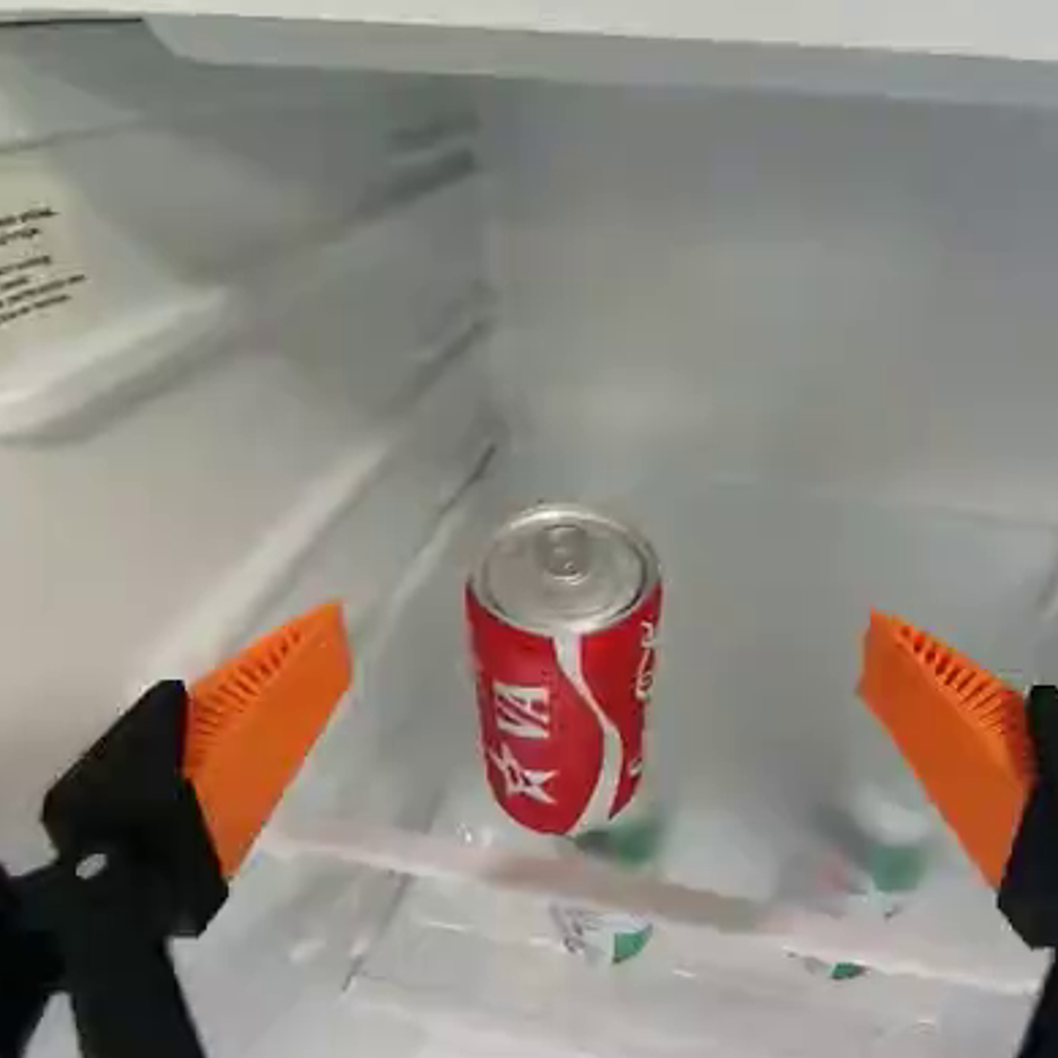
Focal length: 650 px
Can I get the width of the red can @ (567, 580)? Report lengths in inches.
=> 2.0
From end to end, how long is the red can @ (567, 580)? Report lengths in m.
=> 0.108
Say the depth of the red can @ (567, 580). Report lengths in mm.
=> 184
